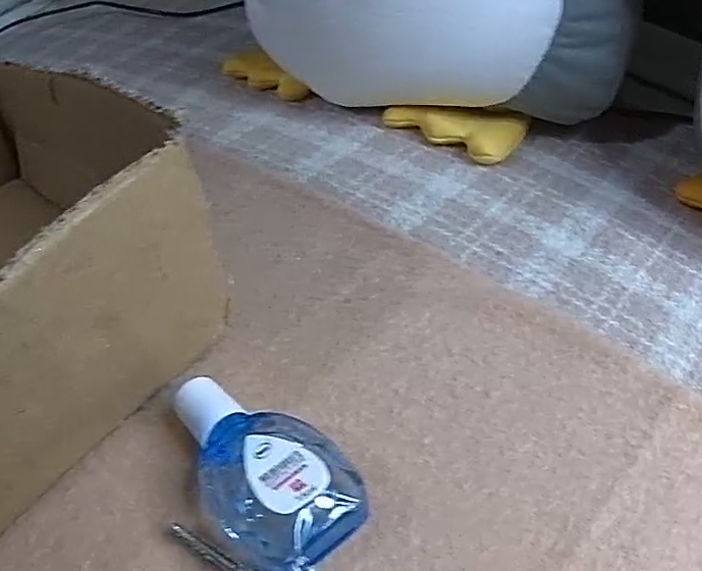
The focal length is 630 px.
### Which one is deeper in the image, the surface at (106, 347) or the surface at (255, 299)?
the surface at (255, 299)

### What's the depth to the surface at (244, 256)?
0.201m

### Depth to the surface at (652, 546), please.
0.123m

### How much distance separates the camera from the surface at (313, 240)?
0.203m

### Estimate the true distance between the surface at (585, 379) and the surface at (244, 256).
0.110m

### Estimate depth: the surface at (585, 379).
0.157m

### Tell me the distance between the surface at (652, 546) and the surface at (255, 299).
0.128m

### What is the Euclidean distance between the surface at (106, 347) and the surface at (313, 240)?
0.085m

